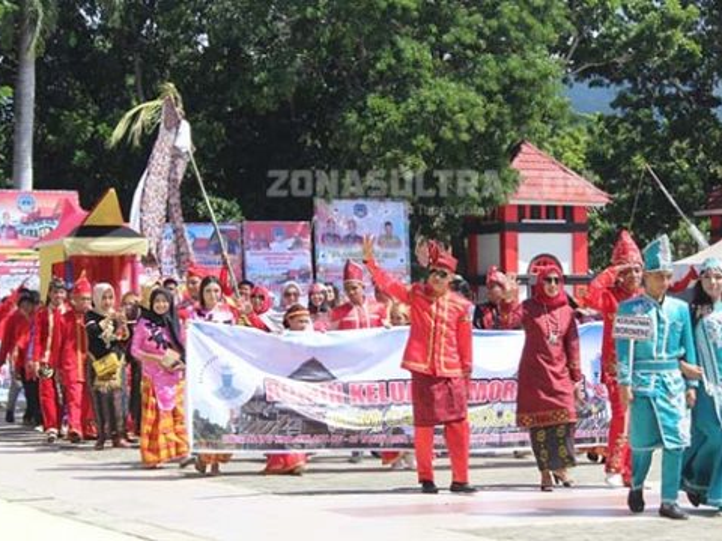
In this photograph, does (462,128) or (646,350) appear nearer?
(646,350)

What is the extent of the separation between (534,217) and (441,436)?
37.5 m

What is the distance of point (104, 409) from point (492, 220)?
115 feet

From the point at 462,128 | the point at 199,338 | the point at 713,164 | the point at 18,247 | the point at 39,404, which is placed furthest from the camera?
the point at 713,164

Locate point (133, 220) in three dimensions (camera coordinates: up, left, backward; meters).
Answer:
(0.68, 3.07, -25.37)

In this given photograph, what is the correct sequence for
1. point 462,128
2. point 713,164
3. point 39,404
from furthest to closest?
point 713,164 → point 462,128 → point 39,404

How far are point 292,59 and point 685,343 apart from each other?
34.4m

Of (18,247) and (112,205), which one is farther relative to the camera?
(18,247)

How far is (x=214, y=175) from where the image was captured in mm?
49791

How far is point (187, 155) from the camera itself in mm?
21693

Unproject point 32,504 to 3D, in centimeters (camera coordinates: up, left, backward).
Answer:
(-163, 230, -1320)

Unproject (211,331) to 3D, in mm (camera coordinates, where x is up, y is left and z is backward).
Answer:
(-517, 1271, -16003)

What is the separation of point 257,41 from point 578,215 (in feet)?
40.7

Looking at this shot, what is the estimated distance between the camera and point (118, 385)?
1892cm

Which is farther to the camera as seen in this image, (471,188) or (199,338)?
(471,188)

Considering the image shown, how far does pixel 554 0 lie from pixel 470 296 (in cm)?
3105

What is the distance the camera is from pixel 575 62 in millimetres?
54745

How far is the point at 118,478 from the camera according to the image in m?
15.5

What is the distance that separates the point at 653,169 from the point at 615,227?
2631 mm

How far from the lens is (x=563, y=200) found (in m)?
53.0

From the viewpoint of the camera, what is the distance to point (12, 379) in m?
23.8

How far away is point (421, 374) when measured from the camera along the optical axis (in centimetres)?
1395

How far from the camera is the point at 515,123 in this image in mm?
46112
